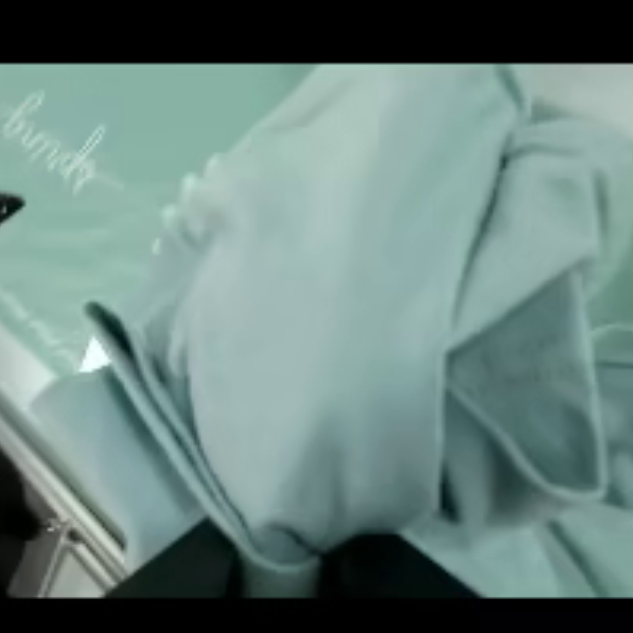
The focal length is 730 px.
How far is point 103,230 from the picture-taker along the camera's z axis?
1.556 feet

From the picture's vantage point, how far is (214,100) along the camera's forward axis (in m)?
0.422

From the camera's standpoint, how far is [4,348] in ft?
1.743

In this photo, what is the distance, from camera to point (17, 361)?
524 mm

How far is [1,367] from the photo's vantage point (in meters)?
0.532

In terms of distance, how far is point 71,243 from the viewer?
49.1 cm
